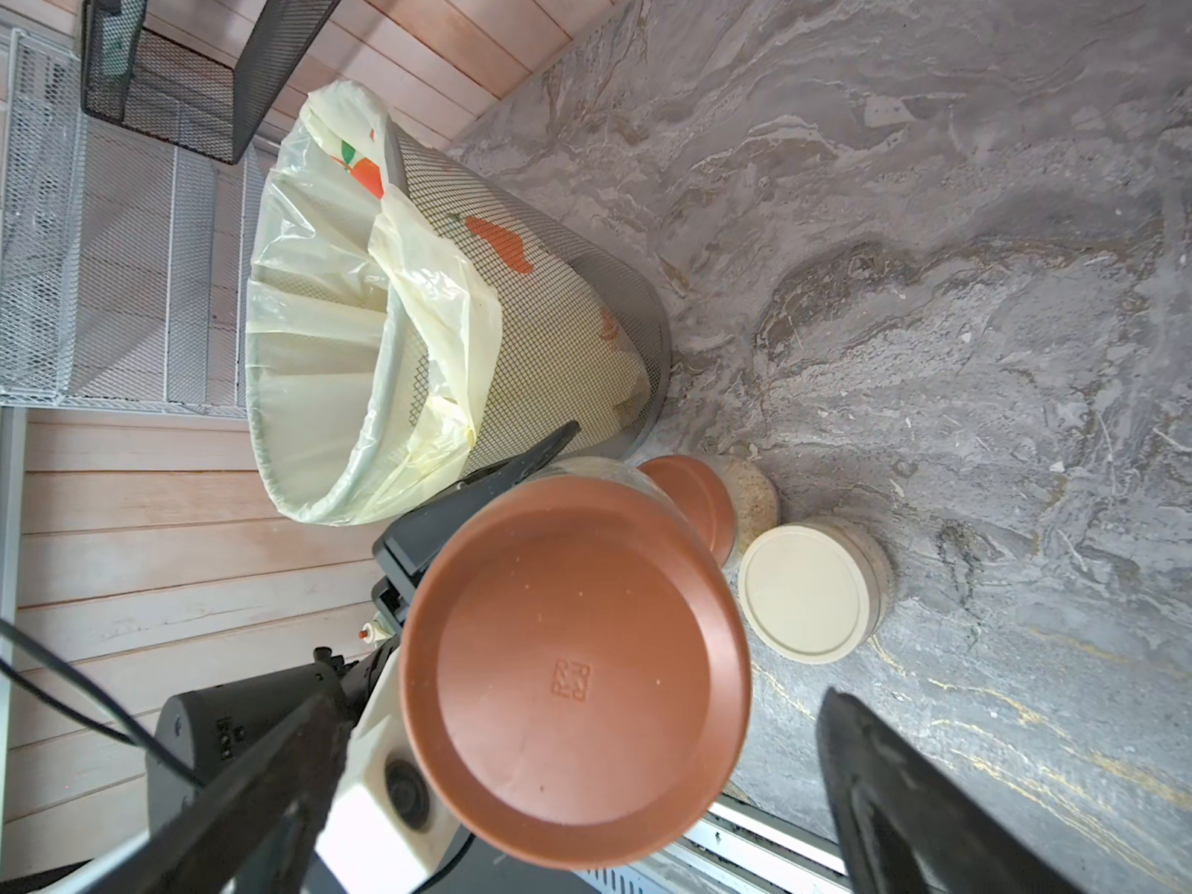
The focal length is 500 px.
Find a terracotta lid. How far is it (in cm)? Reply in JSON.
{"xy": [577, 693], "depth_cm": 11.0}
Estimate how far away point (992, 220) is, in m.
0.311
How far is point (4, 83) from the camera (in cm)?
54.4
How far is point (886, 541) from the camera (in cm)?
34.6
